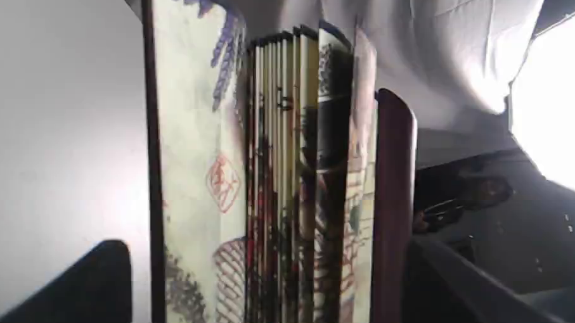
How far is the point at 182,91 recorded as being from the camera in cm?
15.2

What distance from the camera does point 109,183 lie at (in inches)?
15.41

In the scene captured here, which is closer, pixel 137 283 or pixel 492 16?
pixel 137 283

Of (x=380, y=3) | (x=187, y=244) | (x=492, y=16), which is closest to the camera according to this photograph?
(x=187, y=244)

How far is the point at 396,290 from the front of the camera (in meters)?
0.215

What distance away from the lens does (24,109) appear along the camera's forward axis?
0.308 metres

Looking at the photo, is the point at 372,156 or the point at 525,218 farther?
the point at 525,218

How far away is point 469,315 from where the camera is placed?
3.55 inches

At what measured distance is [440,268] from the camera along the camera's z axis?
10.2 centimetres

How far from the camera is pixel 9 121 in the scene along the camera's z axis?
293mm

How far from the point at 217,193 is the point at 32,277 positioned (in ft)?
0.578

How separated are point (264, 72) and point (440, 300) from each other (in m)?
0.107

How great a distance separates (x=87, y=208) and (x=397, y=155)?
21.3 cm

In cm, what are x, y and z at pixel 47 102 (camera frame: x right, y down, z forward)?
(-14.2, -3.5, 33.2)

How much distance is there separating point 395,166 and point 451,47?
2.238m

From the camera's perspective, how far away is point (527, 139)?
3.101 metres

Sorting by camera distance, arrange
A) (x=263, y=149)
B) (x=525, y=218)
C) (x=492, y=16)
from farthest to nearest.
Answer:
(x=525, y=218) > (x=492, y=16) > (x=263, y=149)

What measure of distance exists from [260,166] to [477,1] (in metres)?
2.095

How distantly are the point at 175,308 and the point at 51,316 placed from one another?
0.062 m

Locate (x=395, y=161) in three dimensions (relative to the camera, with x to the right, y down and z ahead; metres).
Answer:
(0.043, 0.000, 0.230)

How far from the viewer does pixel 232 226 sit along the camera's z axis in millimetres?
167

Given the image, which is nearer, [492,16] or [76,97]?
[76,97]

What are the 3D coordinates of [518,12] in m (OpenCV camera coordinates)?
(0.905, -0.585, 2.285)
